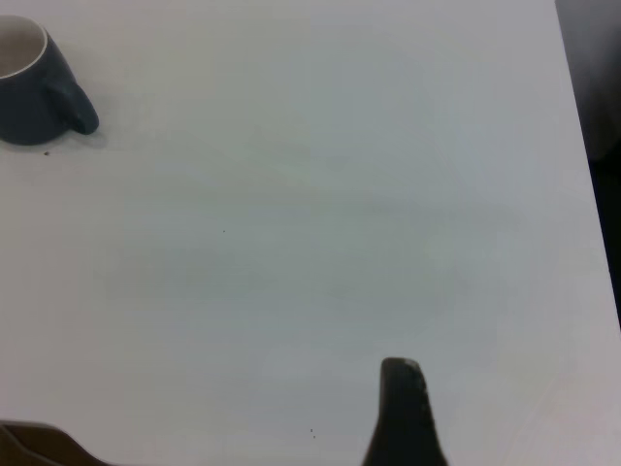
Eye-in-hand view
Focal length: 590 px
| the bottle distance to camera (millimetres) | No bottle visible. |
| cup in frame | YES. |
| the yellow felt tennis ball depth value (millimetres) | Not in view. |
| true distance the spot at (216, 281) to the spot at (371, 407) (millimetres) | 162 |
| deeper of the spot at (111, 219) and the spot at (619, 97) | spot at (619, 97) |
